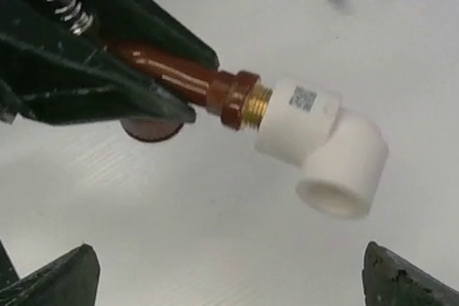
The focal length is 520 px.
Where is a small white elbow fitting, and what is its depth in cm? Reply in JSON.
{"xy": [339, 148], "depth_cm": 21.5}
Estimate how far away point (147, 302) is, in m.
0.412
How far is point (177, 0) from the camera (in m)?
0.500
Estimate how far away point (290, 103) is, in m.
0.217
